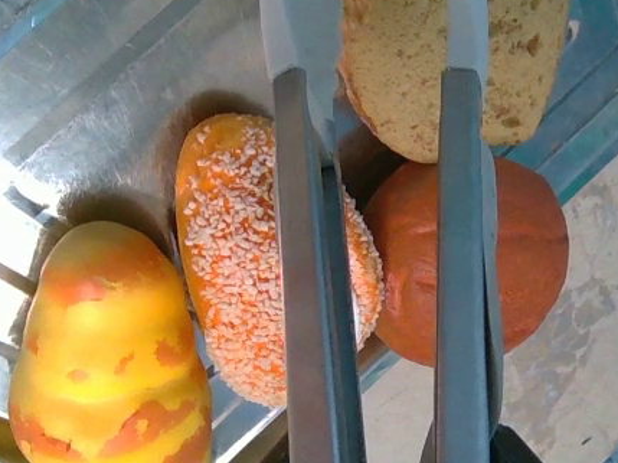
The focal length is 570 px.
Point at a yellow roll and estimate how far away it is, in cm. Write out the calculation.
Pixel: (110, 369)
Edge pixels: (20, 346), (210, 398)
Apparent span = √((210 − 20)² + (398 − 346)²) = 197 px
Physical span ≈ 6.3 cm
Distance from the camera = focal length × physical span / apparent span = 570 × 6.3 / 197 = 18.2 cm
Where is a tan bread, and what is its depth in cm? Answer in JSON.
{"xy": [522, 9], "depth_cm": 19.1}
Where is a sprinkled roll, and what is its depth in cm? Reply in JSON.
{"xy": [232, 253], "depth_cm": 15.9}
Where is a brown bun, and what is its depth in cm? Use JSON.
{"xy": [527, 258], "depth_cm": 21.3}
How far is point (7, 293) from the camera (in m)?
0.178
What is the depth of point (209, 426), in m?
0.212
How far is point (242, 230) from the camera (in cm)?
16.0
